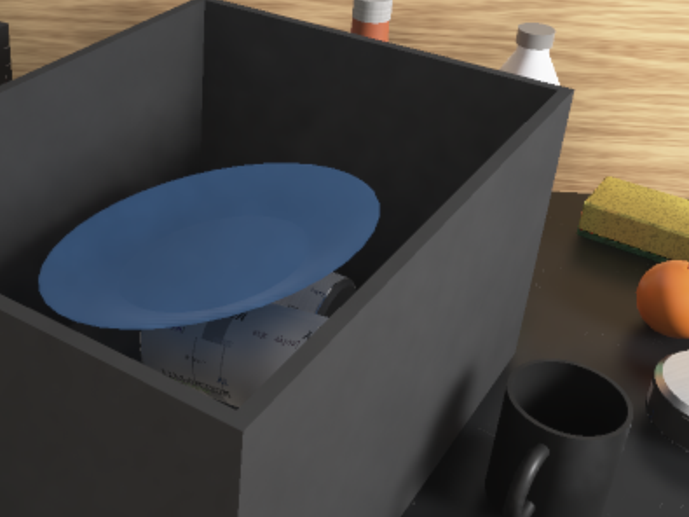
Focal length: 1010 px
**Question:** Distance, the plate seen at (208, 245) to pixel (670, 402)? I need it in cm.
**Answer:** 33.1 centimetres

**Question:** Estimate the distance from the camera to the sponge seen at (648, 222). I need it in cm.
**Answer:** 93.0 centimetres

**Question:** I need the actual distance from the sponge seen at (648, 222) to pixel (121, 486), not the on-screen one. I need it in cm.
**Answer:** 62.0 centimetres

